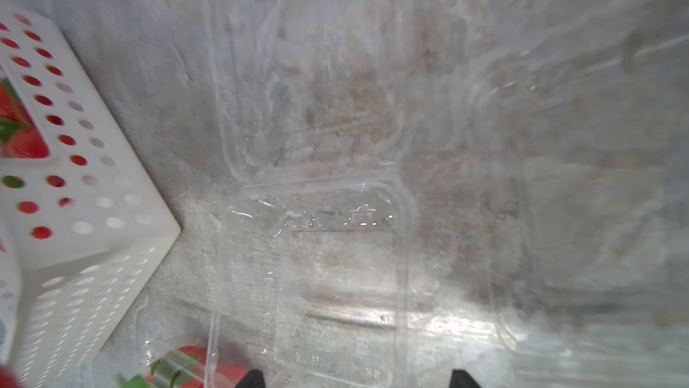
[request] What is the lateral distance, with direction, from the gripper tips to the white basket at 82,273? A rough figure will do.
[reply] Left 17 centimeters.
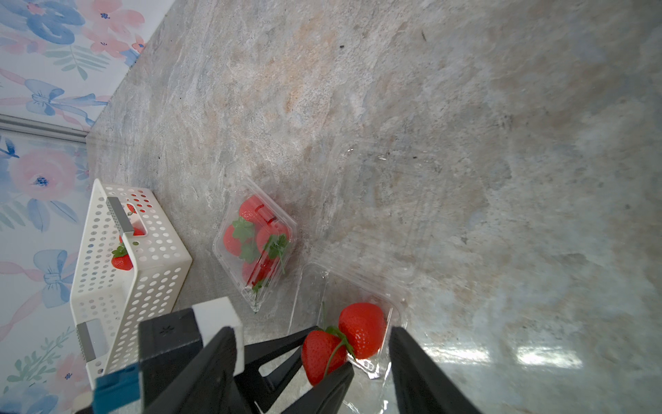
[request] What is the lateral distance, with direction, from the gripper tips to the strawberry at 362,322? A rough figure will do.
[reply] Right 4 centimeters.
